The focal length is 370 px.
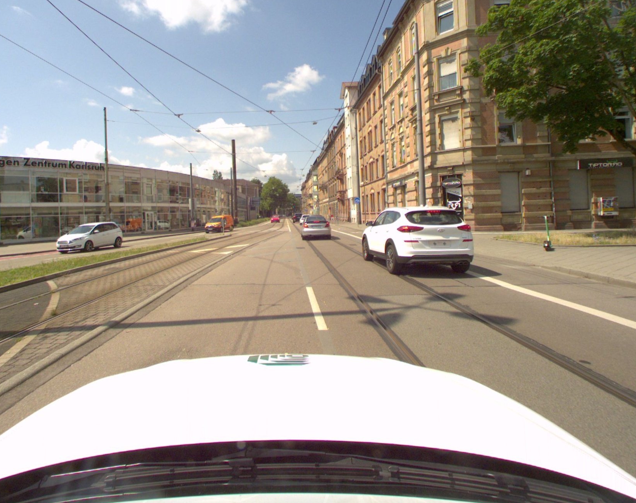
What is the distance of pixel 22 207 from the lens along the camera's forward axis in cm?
2911

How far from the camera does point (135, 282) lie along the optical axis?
28.2 ft

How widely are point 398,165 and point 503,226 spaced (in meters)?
10.6

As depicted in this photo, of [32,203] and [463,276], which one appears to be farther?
[32,203]

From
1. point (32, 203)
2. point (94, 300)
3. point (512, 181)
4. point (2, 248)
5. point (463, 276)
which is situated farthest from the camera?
point (32, 203)

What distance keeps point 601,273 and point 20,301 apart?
463 inches

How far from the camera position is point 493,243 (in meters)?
16.2

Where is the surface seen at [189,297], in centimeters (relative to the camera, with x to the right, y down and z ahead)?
(-247, 87, 700)

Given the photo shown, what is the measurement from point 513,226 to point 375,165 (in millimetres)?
17845

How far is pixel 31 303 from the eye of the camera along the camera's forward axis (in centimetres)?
655

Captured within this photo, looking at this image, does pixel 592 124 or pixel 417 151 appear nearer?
pixel 592 124

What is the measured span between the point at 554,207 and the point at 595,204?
2375 mm

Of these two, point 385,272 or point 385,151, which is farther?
point 385,151

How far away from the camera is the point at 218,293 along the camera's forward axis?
7.29 meters

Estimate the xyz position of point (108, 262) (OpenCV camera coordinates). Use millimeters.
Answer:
(-7250, 394, 12215)

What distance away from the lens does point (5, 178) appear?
101 feet

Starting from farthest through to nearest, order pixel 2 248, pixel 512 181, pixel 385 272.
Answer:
pixel 2 248, pixel 512 181, pixel 385 272

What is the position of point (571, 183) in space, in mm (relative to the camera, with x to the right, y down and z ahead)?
(14611, -4038, 23549)

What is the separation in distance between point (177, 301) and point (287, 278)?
114 inches

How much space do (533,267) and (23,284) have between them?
40.8 feet

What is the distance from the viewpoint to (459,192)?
2351cm

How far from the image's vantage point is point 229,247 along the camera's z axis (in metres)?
17.5

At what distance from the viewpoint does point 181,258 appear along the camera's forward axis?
532 inches
